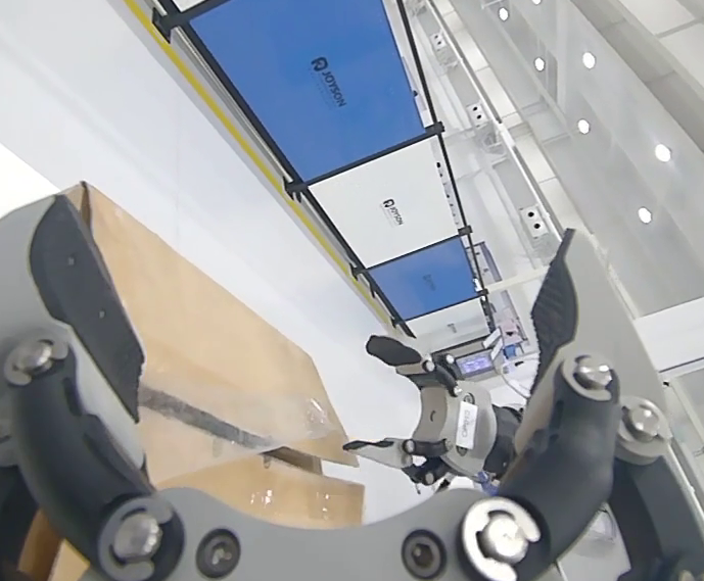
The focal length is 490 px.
So is the spot at (250, 265) further from the camera than 100 centimetres, would you say?
1) Yes
2) No
1
If you measured from the camera, would the spot at (113, 2) or the spot at (503, 168) be closer?
1) the spot at (503, 168)
2) the spot at (113, 2)
2
Verify: the spot at (623, 249) has smaller depth from the camera than the spot at (690, 321).
1) Yes
2) No
2
What depth does the camera see the spot at (574, 212) at?
1) 915 centimetres
2) 648 centimetres
1
